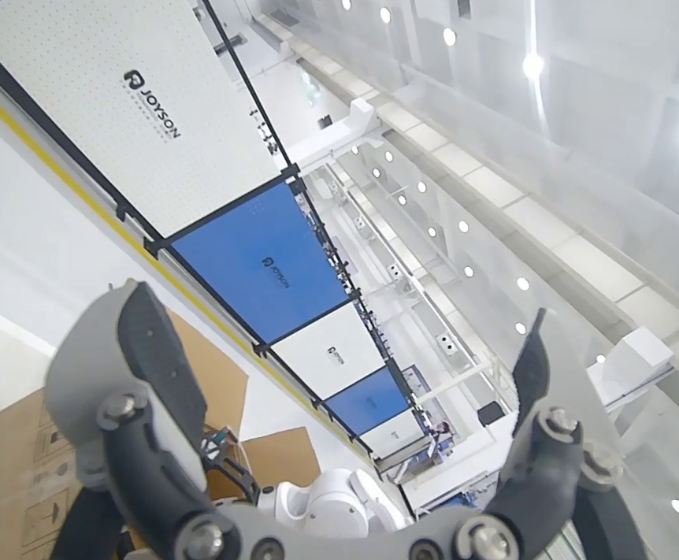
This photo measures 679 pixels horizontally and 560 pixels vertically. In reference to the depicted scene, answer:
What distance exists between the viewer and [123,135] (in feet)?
7.08

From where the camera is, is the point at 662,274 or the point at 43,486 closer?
the point at 43,486

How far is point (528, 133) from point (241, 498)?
6.69m

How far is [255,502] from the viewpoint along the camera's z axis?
439mm

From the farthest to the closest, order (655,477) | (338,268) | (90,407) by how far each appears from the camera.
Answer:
1. (655,477)
2. (338,268)
3. (90,407)

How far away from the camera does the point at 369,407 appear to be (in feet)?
16.39

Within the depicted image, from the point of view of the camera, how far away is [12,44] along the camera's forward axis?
5.718 ft

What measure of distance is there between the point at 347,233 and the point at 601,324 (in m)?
4.81

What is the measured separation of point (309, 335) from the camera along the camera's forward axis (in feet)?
12.38

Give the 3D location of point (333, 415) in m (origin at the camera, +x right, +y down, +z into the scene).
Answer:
(-0.069, 1.760, 4.832)

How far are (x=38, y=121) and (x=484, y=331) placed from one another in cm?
701.6

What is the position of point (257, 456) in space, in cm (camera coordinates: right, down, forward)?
(-13.2, 28.6, 59.9)

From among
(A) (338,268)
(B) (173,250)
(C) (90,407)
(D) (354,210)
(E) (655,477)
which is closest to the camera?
(C) (90,407)

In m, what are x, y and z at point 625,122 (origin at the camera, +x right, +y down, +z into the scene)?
(3.527, -1.959, 4.482)

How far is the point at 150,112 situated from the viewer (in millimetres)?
2136

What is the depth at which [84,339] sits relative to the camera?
0.279 feet

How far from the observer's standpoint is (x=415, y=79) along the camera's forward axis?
7.36 m

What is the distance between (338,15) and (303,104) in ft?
6.64

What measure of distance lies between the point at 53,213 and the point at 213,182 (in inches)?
37.68

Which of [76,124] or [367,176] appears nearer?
[76,124]

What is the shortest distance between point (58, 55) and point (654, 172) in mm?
5917

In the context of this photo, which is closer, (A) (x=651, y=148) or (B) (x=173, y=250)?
(B) (x=173, y=250)

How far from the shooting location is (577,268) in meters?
5.45
